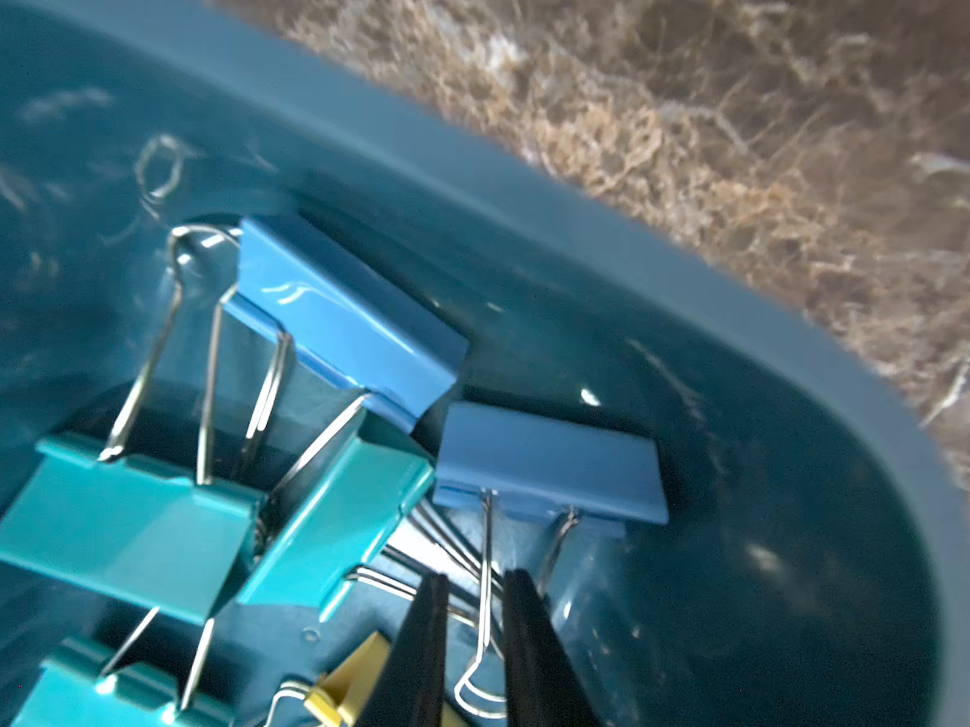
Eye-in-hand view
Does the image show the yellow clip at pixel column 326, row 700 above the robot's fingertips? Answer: No.
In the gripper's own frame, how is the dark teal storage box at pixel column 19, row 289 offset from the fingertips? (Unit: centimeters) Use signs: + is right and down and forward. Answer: (-8.6, -6.5, 1.2)
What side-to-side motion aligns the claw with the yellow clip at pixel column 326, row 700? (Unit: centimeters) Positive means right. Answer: -4.2
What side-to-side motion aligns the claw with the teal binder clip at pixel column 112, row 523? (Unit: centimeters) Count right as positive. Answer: -8.4
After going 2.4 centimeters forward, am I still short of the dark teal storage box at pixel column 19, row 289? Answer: No.
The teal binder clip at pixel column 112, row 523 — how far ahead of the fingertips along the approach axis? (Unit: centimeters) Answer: 0.6
